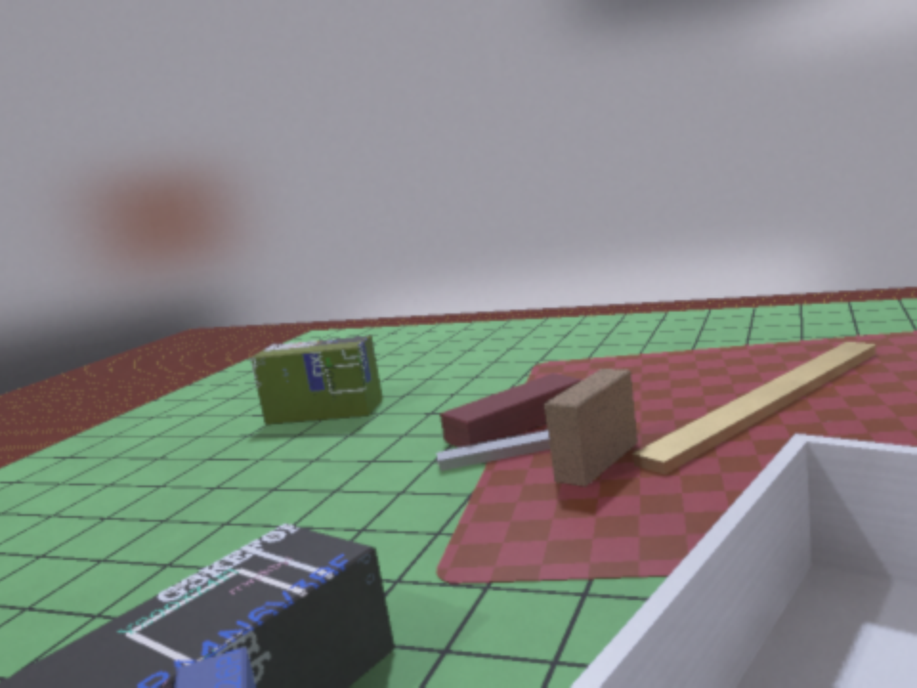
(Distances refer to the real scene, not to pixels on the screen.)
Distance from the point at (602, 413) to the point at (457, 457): 0.075 metres
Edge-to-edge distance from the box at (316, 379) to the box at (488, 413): 0.081 metres
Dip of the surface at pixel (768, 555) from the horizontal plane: 90 deg
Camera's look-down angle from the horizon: 13 deg
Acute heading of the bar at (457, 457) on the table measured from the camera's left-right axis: 7 deg
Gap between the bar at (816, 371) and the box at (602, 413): 0.010 metres
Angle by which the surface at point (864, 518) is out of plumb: 0 deg
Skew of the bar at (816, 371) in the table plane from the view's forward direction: 55 deg
